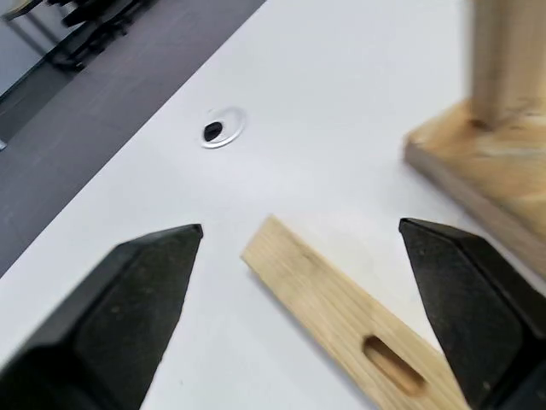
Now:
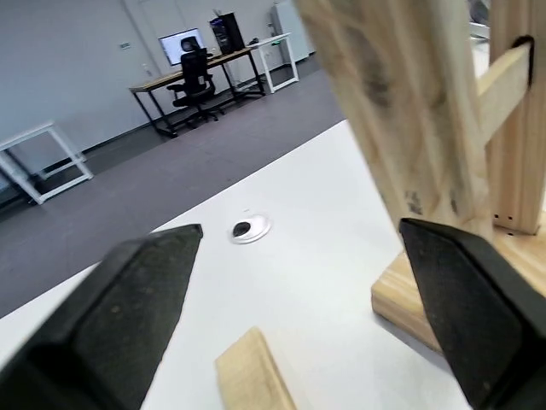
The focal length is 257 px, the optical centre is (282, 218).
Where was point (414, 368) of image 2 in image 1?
[438, 200]
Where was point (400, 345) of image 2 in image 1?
[419, 185]
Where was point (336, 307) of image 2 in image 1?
[345, 174]
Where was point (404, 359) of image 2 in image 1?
[426, 195]
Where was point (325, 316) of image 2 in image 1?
[336, 185]
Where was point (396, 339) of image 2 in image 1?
[414, 182]
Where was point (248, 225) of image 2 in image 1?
[219, 124]
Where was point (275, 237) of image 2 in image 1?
[254, 129]
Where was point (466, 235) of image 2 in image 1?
on the gripper
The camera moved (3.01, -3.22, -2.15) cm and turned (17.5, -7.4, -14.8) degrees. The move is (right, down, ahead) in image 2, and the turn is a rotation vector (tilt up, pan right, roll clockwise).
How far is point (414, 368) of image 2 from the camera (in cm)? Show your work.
Same point in image 1: (438, 200)
Lens distortion: small
With the camera's turn undone = (438, 200) rotated by (-17.5, 7.4, 14.8) degrees = (486, 333)
Shift in x = 486 - 414 = 72 px
Pixels from centre = 486 - 282 = 204 px
Depth = (focal length * move right - pixels from centre * move ahead) / shift = (257 * 3.01 - 204 * (-2.15)) / 72 = (773.57 - (-438.6)) / 72 = 1212.17 / 72 = 16.8 cm
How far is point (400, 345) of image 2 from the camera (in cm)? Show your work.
Same point in image 1: (419, 185)
Lens distortion: small
With the camera's turn undone = (419, 185) rotated by (-17.5, 7.4, 14.8) degrees = (464, 309)
Shift in x = 464 - 400 = 64 px
Pixels from centre = 464 - 282 = 182 px
Depth = (focal length * move right - pixels from centre * move ahead) / shift = (257 * 3.01 - 182 * (-2.15)) / 64 = (773.57 - (-391.3)) / 64 = 1164.87 / 64 = 18.2 cm
